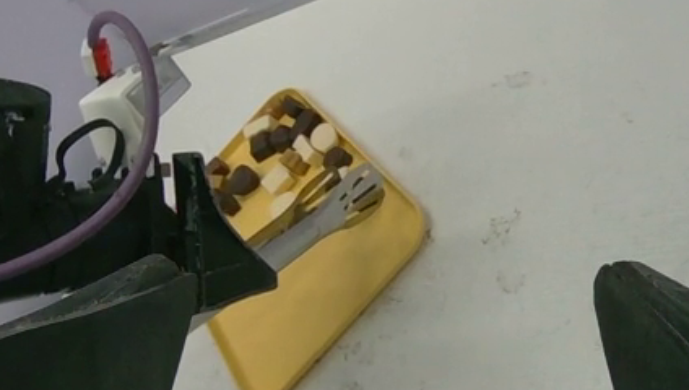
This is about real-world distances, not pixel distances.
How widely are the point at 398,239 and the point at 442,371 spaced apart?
0.127 meters

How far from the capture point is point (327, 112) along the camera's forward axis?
2.449 ft

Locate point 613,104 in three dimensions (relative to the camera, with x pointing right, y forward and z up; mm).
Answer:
(211, 535, 71)

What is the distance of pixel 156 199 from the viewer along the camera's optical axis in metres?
0.437

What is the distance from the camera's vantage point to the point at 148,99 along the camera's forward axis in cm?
42.0

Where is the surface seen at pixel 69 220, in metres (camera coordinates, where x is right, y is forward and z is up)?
(-0.151, 0.404, -0.014)

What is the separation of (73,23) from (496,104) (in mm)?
674

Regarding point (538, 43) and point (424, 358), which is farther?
point (538, 43)

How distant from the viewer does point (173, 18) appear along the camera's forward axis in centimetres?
102.3

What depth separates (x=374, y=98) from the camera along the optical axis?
0.713m

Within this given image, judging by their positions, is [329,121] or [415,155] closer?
[415,155]

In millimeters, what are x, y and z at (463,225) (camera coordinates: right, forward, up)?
(98, 570, -24)

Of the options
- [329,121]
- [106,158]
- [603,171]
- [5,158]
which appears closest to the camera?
[5,158]

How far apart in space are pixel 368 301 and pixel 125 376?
0.474 meters

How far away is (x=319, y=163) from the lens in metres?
0.697

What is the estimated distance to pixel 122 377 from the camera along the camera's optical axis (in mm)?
120

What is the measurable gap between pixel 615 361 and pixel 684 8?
488 mm

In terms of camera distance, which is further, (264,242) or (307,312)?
(307,312)

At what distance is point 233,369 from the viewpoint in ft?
2.102

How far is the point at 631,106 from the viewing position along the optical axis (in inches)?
20.63

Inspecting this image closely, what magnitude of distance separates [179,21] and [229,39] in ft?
0.379

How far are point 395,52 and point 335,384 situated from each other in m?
0.342

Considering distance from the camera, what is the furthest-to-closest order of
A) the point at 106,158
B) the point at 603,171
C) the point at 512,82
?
the point at 512,82 > the point at 603,171 > the point at 106,158
